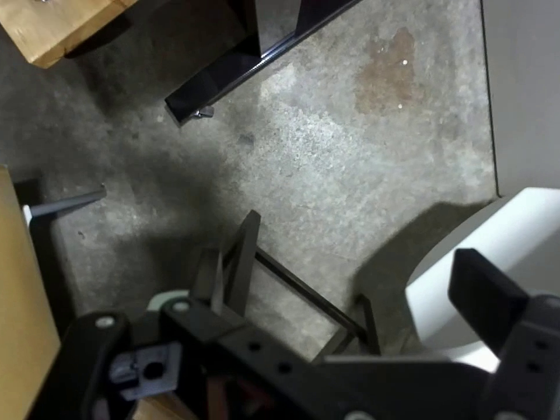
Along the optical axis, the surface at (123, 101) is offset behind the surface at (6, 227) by 0.47 m.
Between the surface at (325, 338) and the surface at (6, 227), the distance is 0.90 m.
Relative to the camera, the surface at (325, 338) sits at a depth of 1.28 m.
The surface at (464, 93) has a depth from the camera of 1.22 m.
